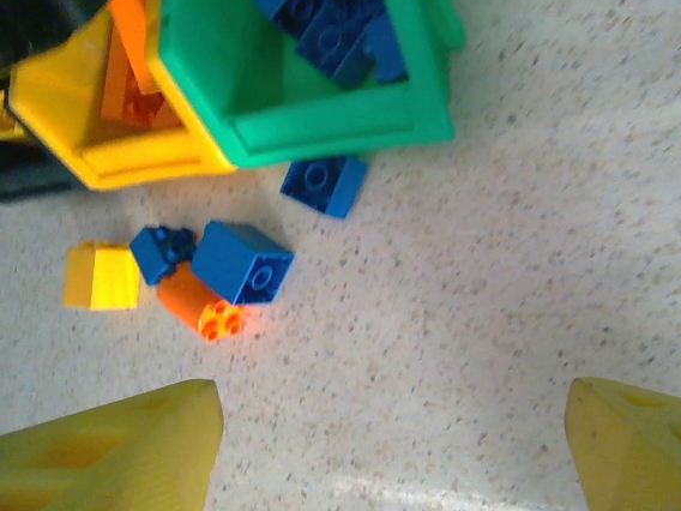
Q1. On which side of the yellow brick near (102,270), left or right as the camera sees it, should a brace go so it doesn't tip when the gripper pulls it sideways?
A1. right

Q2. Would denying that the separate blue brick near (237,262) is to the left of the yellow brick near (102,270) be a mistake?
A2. no

